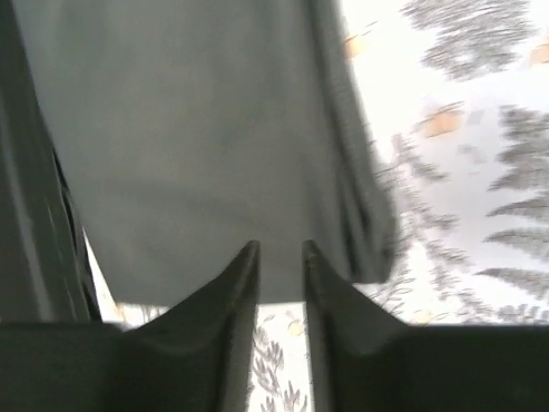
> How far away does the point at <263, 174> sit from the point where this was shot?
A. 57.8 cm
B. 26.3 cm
B
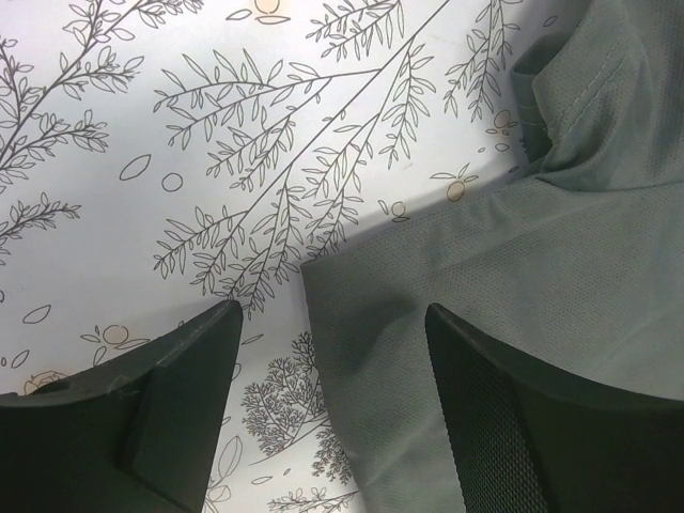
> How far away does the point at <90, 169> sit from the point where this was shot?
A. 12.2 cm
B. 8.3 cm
A
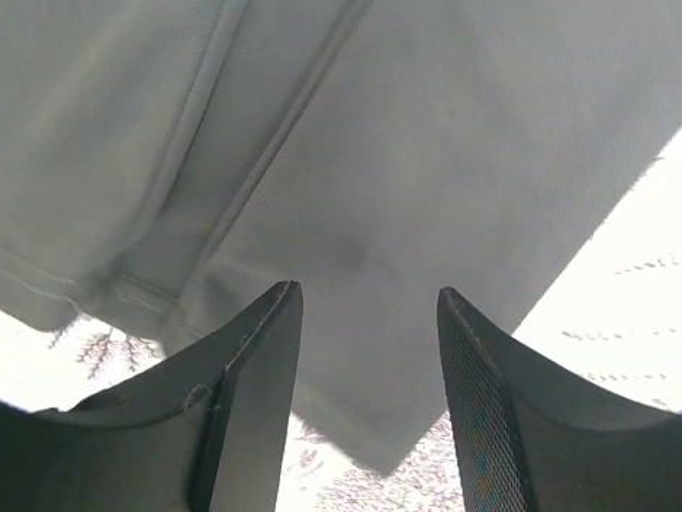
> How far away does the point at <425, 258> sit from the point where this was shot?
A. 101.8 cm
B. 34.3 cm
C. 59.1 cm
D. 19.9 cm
D
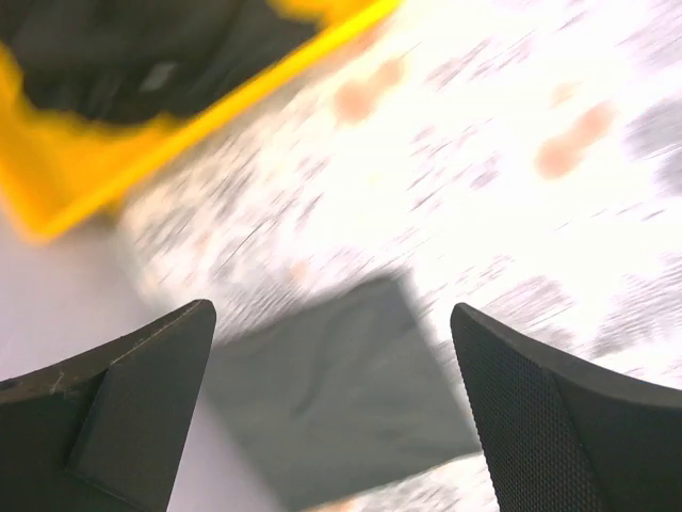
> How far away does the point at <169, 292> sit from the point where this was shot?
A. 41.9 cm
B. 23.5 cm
A
